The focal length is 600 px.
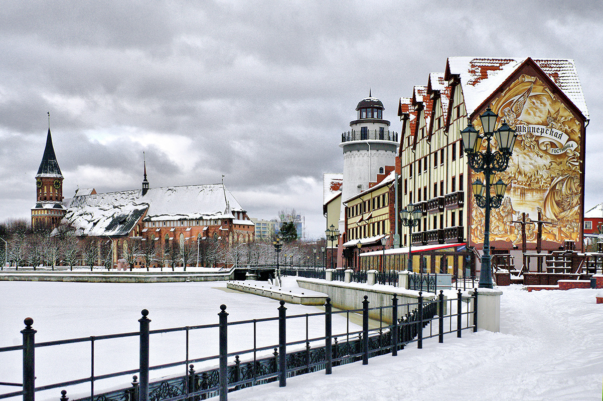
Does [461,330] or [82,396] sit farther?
[461,330]

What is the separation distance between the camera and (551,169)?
39.8 m

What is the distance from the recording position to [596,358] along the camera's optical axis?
1109 cm

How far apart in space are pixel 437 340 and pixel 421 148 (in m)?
36.9

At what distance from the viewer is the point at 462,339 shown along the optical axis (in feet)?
45.1

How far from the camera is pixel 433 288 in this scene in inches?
1088

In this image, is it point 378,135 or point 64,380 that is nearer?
point 64,380

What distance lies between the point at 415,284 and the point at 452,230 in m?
14.6

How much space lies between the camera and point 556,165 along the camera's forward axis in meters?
39.8

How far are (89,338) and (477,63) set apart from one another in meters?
40.4

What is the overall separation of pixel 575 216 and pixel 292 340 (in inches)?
1046

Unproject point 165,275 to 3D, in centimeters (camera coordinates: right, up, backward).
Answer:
(-1690, -930, -7488)

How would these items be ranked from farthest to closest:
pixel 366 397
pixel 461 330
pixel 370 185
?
1. pixel 370 185
2. pixel 461 330
3. pixel 366 397

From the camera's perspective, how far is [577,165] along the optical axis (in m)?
40.1

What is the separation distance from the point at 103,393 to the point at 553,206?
3644 centimetres

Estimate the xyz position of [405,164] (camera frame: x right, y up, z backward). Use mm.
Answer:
(9236, 3198, -53812)

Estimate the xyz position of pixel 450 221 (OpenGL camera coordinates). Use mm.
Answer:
(10563, -1473, -42719)

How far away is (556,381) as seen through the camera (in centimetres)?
955

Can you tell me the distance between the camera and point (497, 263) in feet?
126

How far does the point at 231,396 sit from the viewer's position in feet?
28.9

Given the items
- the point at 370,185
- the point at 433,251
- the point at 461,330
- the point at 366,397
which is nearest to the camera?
the point at 366,397

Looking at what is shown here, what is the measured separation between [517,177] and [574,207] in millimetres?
4617

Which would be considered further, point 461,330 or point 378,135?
point 378,135
